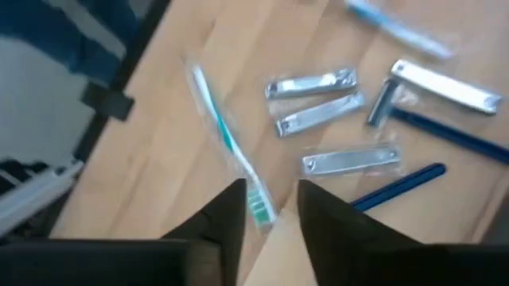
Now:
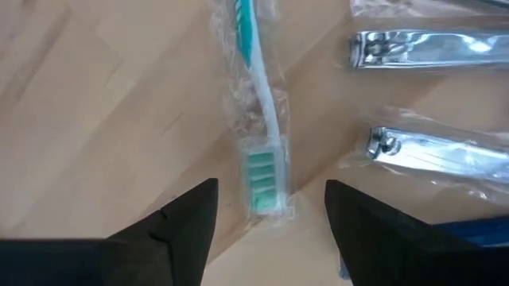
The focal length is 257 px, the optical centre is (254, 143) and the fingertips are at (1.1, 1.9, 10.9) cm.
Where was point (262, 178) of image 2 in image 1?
[257, 203]
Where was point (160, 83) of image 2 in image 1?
[196, 173]
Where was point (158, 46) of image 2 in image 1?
[191, 157]
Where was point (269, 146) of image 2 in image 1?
[257, 187]
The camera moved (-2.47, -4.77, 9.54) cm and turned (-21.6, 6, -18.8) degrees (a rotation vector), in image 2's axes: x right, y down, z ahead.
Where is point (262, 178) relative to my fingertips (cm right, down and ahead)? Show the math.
Same point in image 1: (257, 203)
Lens distortion: small
With the camera's turn undone = (257, 203) rotated by (21.6, -6, 18.8) degrees = (227, 100)
Shift in y = 100 - 178 = -78 px
Pixels from centre = 100 - 143 = -43 px
Depth = (focal length * move down - pixels from centre * move ahead) / shift = (257 * (-4.77) - (-43) * 9.54) / (-78) = (-1225.89 - (-410.22)) / (-78) = -815.67 / (-78) = 10.5 cm
Right of the camera = (x - centre x) * depth / focal length = (262 - 254) * 10.5 / 257 = 0.3 cm
Down from the camera = (y - centre y) * depth / focal length = (178 - 143) * 10.5 / 257 = 1.4 cm
Offset = (right, down, depth) - fingertips = (0.3, 1.4, 10.5) - (1.1, 1.9, 10.9) = (-0.8, -0.5, -0.4) cm
Between the fingers? yes
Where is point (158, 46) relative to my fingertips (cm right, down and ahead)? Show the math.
Same point in image 1: (191, 157)
Lens distortion: small, but the parallax is too slight for a reliable depth
Depth by eye ≈ 10.7 cm
Right of the camera = (x - centre x) * depth / focal length = (158 - 254) * 10.7 / 257 = -4.0 cm
Down from the camera = (y - centre y) * depth / focal length = (46 - 143) * 10.7 / 257 = -4.0 cm
Offset = (right, down, depth) - fingertips = (-4.0, -4.0, 10.7) - (1.1, 1.9, 10.9) = (-5.1, -5.9, -0.2) cm
Between the fingers? no
